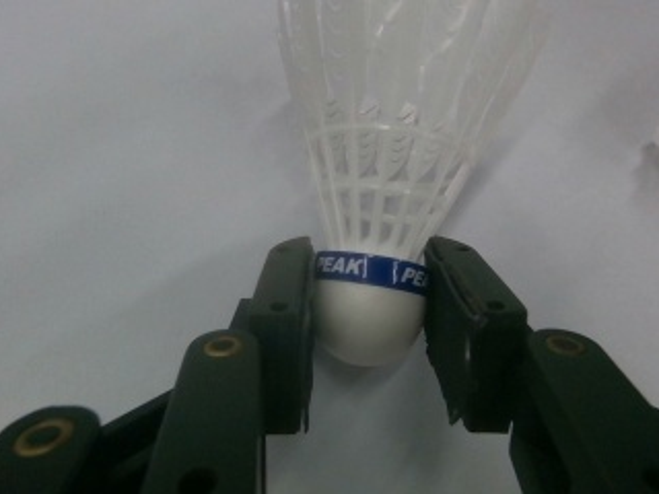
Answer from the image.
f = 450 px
Q: What's the camera depth reading for the white feather shuttlecock @ 394,124? I need it in millimetres. No need to be exact.
A: 77 mm.
Q: Pixel 342,451 is how far from the camera? I need it in millimetres. No need to be exact.
A: 102 mm.
Q: Pixel 503,451 vs pixel 54,25: is the first one nearer the camera? Answer yes or no.
A: Yes.
